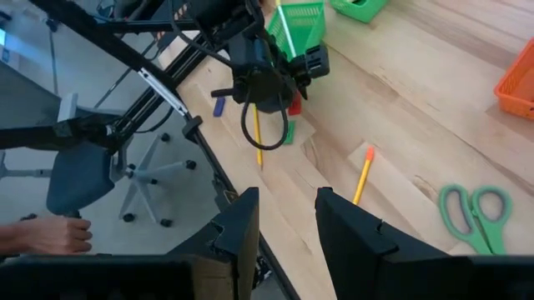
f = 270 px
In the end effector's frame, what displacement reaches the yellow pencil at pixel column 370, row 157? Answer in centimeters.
Move the gripper 15.6 cm to the right, 10.3 cm down and 30.6 cm forward.
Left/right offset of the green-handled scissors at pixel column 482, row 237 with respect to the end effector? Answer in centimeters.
Just about 25.7 cm to the right.
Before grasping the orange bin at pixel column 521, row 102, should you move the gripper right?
yes
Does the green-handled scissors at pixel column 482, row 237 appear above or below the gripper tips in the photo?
In the photo, the green-handled scissors at pixel column 482, row 237 is below the gripper tips.
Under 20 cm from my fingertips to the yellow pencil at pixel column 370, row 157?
no
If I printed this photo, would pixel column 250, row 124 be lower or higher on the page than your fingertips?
In the photo, pixel column 250, row 124 appears higher than the fingertips.
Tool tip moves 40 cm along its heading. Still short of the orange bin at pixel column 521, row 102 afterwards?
no
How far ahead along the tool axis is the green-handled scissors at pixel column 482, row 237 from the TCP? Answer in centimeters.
The green-handled scissors at pixel column 482, row 237 is 17.6 cm ahead.
